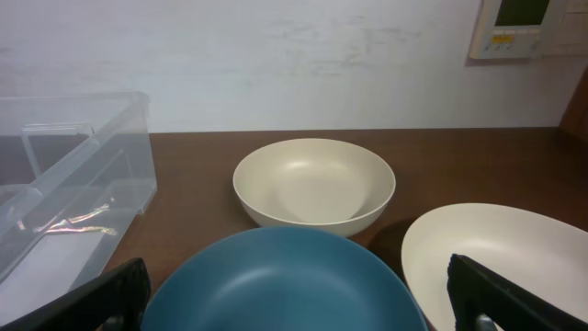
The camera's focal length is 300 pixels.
How should I move, left or right, to get my gripper in line with the off-white bowl at (313, 183)?

I'm going with right.

How far do I need to slide sideways to line up with the container at (78, 185)?

Maybe 18.1 cm to the left.

